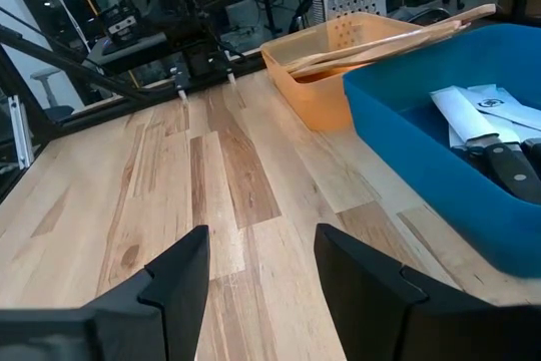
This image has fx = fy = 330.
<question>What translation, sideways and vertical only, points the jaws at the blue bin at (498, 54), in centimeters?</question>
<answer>right: 28 cm, then up: 6 cm</answer>
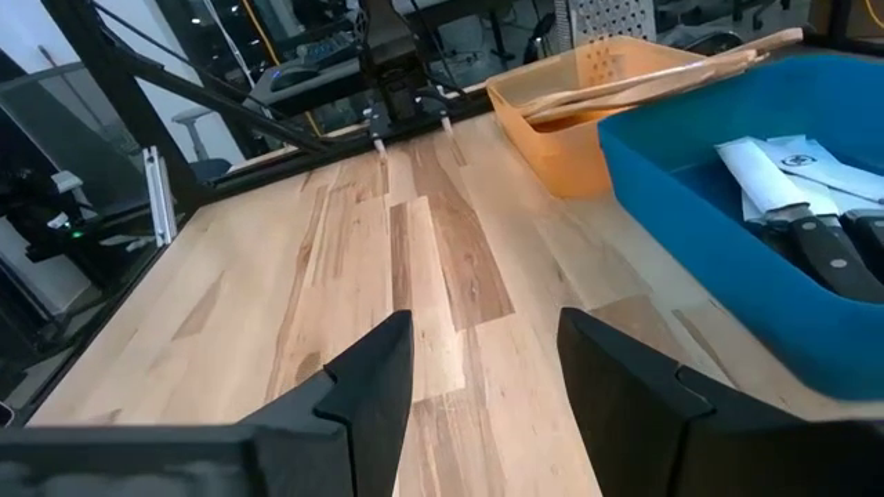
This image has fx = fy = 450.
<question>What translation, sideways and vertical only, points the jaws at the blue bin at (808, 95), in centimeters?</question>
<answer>right: 28 cm, then up: 4 cm</answer>
